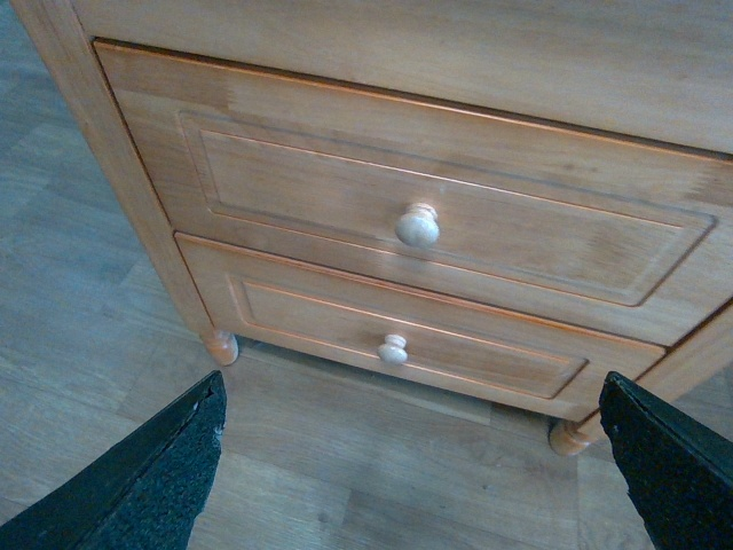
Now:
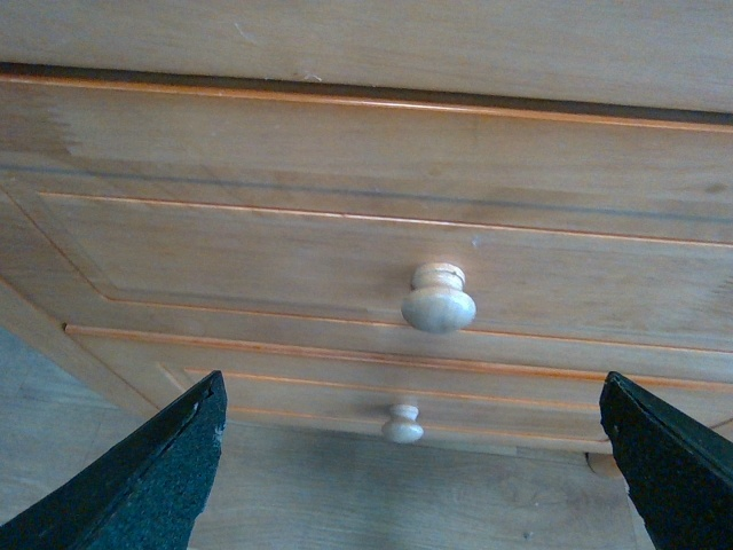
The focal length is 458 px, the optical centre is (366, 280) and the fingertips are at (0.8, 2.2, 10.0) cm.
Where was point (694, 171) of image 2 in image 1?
[555, 154]
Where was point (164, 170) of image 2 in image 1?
[274, 123]
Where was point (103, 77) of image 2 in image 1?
[260, 70]
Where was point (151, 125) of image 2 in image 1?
[276, 97]
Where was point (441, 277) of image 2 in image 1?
[421, 210]
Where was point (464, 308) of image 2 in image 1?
[431, 227]
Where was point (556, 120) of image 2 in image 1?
[479, 116]
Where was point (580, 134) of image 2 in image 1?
[492, 125]
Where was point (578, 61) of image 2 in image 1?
[486, 87]
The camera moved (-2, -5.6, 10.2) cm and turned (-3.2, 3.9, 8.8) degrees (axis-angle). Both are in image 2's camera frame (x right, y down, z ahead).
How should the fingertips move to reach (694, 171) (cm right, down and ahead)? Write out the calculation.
Same point in image 1: (555, 154)
Lens distortion: small
With the camera's turn undone = (555, 154) rotated by (3.2, -3.9, -8.8) degrees = (500, 104)
Disparity in x = 500 − 694 = -194 px
Pixels from centre = 500 − 366 = 134 px
Depth = (focal length × move right − pixels from centre × move ahead) / disparity = (458 × (-2) − 134 × 10.2) / (-194) = (-916 − 1366.8) / (-194) = -2282.8 / (-194) = 11.8 cm
Right of the camera ≈ 8.6 cm
Down from the camera ≈ -2.9 cm
Offset = (right, down, depth) − fingertips = (8.6, -2.9, 11.8) − (0.8, 2.2, 10.0) = (7.8, -5.1, 1.8) cm
Would closing now pinch that exact spot? no
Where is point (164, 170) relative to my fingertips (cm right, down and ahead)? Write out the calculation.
Same point in image 1: (274, 123)
Lens distortion: small
With the camera's turn undone = (274, 123) rotated by (3.2, -3.9, -8.8) degrees = (213, 110)
Disparity in y = 110 − 170 = -60 px
Pixels from centre = 110 − 280 = -170 px
Depth = (focal length × move down − pixels from centre × move ahead) / disparity = (458 × (-5.6) − (-170) × 10.2) / (-60) = (-2564.8 − (-1734)) / (-60) = -830.8 / (-60) = 13.8 cm
Right of the camera = (x − centre x) × depth / focal length = (164 − 366) × 13.8 / 458 = -6.1 cm
Down from the camera = (y − centre y) × depth / focal length = (170 − 280) × 13.8 / 458 = -3.3 cm
Offset = (right, down, depth) − fingertips = (-6.1, -3.3, 13.8) − (0.8, 2.2, 10.0) = (-6.9, -5.5, 3.8) cm
Would closing now pinch that exact spot? no
